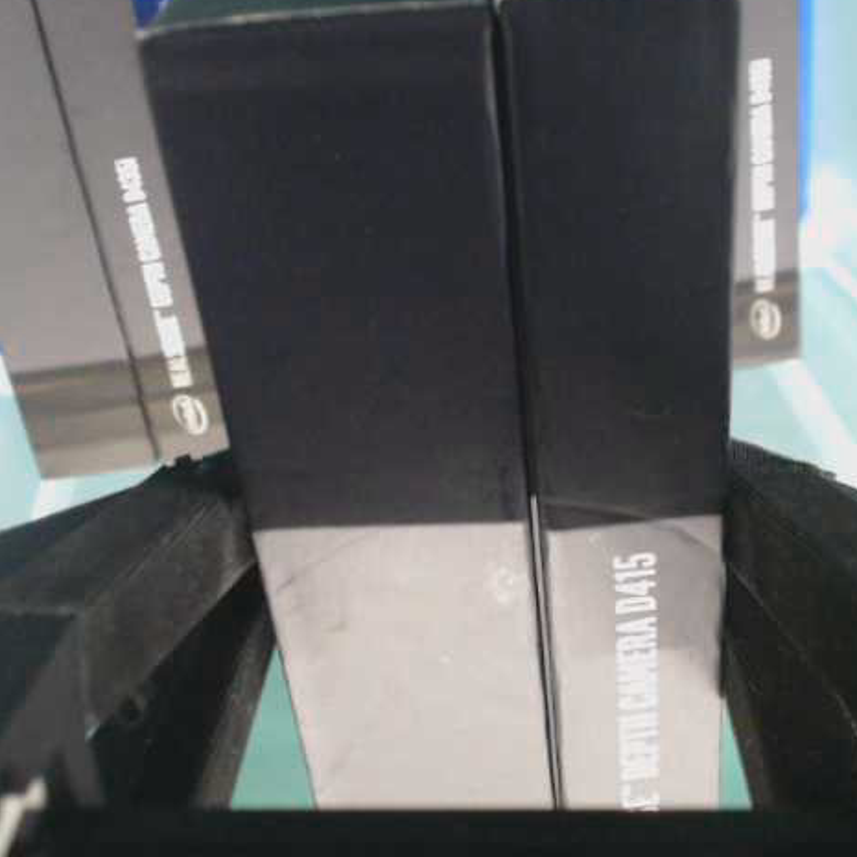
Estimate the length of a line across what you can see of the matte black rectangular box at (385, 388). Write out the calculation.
Actual size ≈ 3.1 cm
Edge pixels: (223, 401), (517, 378)
Size in pixels = √((517 - 223)² + (401 - 378)²) = 295 px
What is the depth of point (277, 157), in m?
0.109
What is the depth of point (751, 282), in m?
0.315
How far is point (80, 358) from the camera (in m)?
0.303
